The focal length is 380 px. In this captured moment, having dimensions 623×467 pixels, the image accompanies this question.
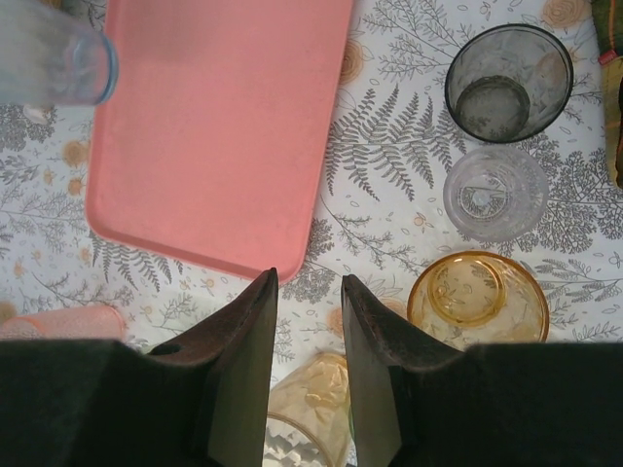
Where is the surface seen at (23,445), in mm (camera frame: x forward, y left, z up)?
(29, 22, -16)

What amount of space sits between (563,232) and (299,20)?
0.291 metres

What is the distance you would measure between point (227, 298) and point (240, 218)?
85mm

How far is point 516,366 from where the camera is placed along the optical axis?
33 millimetres

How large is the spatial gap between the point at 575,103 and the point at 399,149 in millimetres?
136

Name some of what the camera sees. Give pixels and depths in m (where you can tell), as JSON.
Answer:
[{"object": "orange glass", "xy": [311, 409]}, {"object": "tray", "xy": [213, 127], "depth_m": 0.385}, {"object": "smoky glass", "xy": [508, 83]}]

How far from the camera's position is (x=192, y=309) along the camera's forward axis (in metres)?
0.411

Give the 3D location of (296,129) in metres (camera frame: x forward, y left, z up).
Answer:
(0.359, 0.016, 0.096)

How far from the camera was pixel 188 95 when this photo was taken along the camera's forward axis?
0.392m

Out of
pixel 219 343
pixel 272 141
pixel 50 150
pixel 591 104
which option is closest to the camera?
pixel 219 343

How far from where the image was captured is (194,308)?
410 millimetres

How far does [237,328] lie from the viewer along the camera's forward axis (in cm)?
8.8

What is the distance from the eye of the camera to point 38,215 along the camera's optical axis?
1.550ft

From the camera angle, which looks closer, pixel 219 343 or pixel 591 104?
pixel 219 343

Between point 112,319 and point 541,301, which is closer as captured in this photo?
point 541,301

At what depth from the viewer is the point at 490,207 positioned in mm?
303

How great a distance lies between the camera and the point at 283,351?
0.381 meters

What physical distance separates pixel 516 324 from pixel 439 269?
74 millimetres
